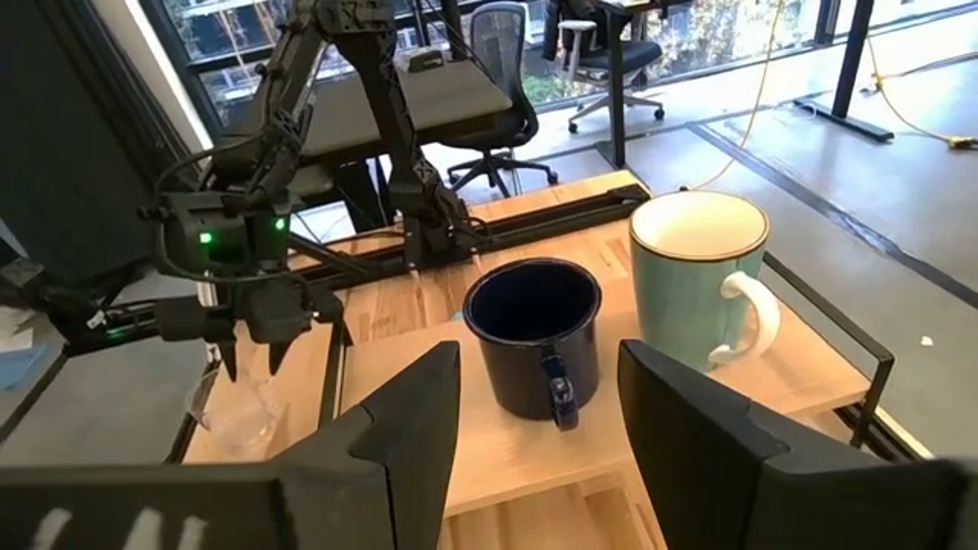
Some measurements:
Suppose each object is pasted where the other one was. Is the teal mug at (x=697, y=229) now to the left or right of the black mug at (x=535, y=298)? Left
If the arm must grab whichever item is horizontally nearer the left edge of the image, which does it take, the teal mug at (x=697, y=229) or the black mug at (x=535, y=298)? The black mug
